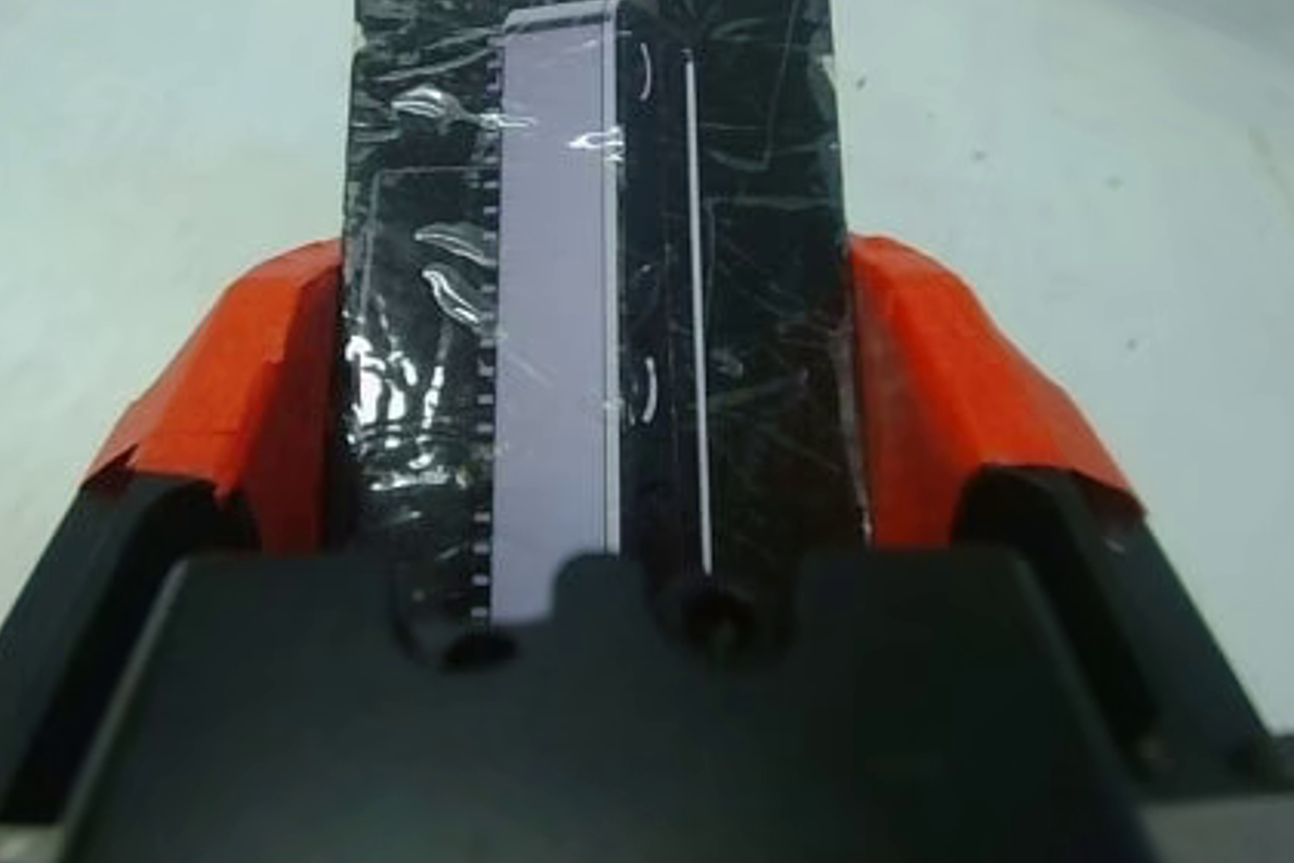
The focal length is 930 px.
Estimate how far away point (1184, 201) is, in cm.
22.4
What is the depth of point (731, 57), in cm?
11.7
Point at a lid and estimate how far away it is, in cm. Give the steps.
Location: (593, 282)
Endpoints: (344, 282), (845, 255)
Apparent size = √((845 − 344)² + (282 − 255)²) = 502 px
Real size ≈ 6.0 cm
Depth = focal length × real size / apparent size = 930 × 6.0 / 502 = 11.1 cm
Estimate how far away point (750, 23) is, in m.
0.118
